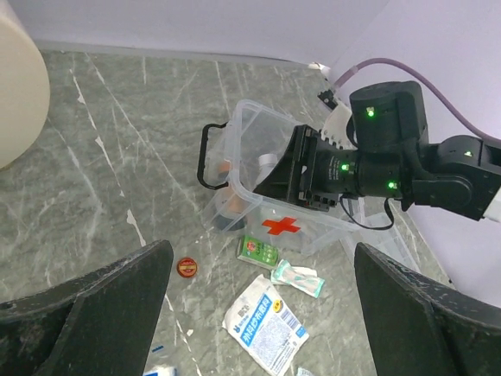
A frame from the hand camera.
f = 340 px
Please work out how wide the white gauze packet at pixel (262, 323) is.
About 4.3 inches
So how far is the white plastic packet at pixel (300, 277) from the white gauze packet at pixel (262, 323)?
About 4.0 inches
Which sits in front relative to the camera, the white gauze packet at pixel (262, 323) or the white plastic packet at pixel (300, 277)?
The white gauze packet
